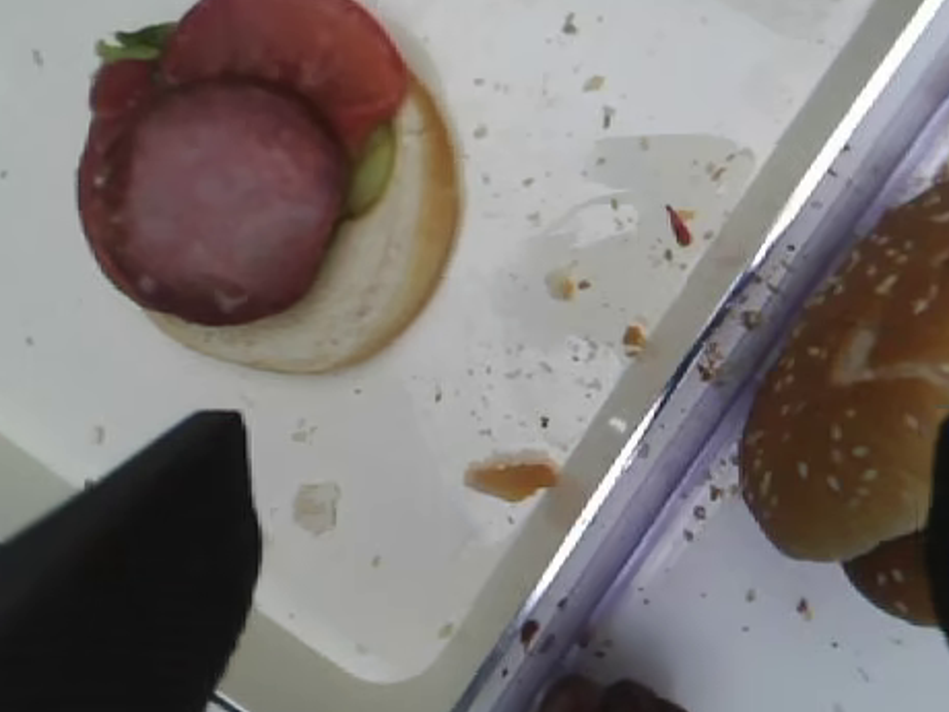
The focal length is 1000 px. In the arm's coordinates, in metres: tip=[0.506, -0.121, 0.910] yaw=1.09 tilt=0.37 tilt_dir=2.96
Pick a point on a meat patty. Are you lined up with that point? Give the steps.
Meat patty: at (217, 192)
Spot straight below the gripper: (649, 329)
Offset right in the picture: about -0.097 m
Offset up in the picture: about 0.034 m
Picture right, in the arm's axes = (cos(yaw), sin(yaw)) = (cos(1.09), sin(1.09)) = (0.462, 0.887)
Picture up, in the arm's axes = (-sin(yaw), cos(yaw)) = (-0.887, 0.462)
Move = offset right * picture right + offset up * picture up = -0.097 * (0.462, 0.887) + 0.034 * (-0.887, 0.462) = (-0.075, -0.070) m
Target = tip + move = (0.506, -0.121) + (-0.075, -0.070) = (0.431, -0.191) m
Distance to move = sqrt((-0.075)^2 + (-0.070)^2) = 0.103 m
Lined up (within 0.02 m)? 0.103 >= 0.02, so no
